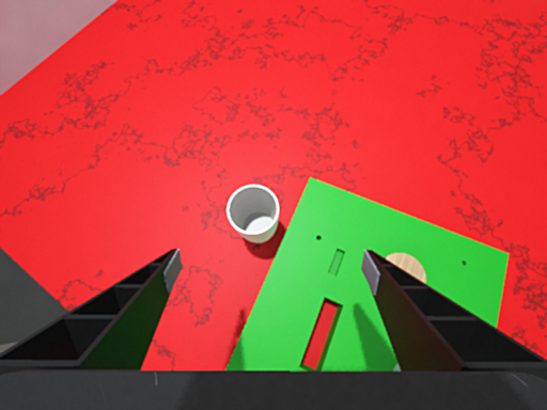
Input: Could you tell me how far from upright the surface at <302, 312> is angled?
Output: 90°
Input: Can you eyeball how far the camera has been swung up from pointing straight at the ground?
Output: 19°
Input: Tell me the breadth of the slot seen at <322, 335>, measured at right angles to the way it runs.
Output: 19 mm
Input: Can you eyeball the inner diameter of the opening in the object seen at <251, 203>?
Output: 43 mm
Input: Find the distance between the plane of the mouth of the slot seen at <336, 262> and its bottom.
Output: 7 mm
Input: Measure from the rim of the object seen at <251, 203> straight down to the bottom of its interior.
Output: 64 mm
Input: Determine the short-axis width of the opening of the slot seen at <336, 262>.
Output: 9 mm
